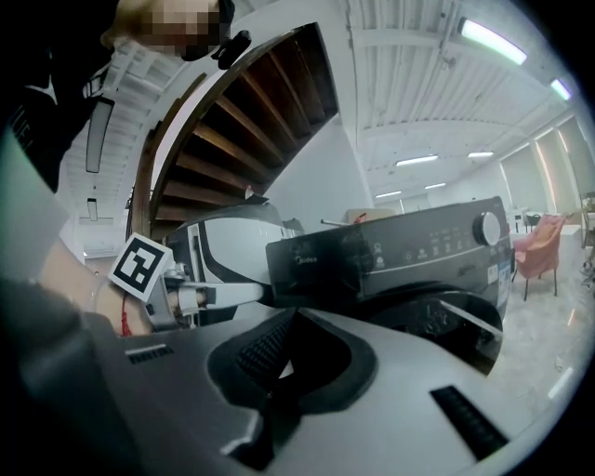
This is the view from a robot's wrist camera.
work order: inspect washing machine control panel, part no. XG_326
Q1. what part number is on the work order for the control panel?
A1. the work order lists part no. XG_326.

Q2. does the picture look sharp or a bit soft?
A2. a bit soft and hazy

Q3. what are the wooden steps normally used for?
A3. going up and down between floors

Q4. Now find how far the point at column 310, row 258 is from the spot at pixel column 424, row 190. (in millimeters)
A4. 5900

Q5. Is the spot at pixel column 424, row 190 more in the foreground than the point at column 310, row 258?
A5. nope

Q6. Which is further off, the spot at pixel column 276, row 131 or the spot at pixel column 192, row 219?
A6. spot at pixel column 276, row 131

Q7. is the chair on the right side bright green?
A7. no, the chair on the right is pink.

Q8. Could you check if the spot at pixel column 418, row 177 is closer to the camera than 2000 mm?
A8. nope

